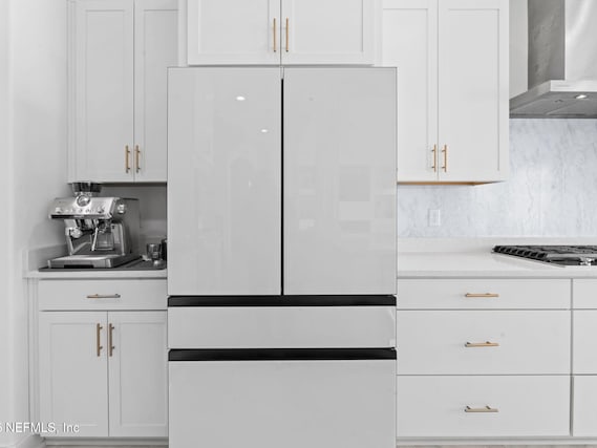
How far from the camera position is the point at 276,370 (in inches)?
82.8

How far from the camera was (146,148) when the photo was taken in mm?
2694

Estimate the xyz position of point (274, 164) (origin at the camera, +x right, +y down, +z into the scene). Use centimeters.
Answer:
(-10, -24, 207)

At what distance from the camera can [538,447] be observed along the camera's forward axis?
92.8 inches

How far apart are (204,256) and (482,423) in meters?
1.45

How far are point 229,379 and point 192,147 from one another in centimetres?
97

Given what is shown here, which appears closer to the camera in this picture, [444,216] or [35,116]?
[35,116]

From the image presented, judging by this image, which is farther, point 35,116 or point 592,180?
point 592,180

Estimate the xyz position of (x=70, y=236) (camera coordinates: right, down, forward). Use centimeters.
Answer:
(-113, 6, 252)

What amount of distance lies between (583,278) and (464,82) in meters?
1.13

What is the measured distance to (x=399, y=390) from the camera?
2281mm

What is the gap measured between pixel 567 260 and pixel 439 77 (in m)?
1.11

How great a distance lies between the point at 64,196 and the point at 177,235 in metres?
1.00

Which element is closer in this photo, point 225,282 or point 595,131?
point 225,282

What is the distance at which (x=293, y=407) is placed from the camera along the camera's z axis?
6.91 feet

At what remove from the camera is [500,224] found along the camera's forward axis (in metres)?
3.01

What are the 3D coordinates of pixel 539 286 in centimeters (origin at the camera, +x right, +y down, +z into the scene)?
(107, 28, 224)

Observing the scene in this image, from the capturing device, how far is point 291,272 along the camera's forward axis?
6.86 feet

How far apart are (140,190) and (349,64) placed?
145 centimetres

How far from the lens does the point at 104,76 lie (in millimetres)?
2677

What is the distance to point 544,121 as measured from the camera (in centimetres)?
298
